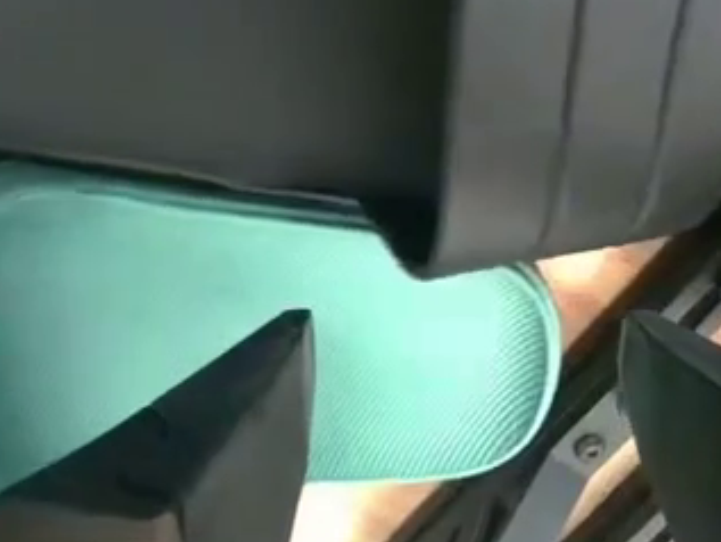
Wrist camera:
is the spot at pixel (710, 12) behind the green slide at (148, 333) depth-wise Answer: no
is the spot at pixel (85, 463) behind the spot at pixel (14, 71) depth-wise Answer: no
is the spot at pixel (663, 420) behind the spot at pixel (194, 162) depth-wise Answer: no
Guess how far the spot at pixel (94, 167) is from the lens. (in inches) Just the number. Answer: 7.3
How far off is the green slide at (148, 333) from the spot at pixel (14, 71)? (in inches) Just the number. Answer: 2.7
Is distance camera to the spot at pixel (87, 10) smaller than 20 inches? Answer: yes
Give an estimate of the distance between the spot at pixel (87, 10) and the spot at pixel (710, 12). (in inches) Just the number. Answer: 5.3
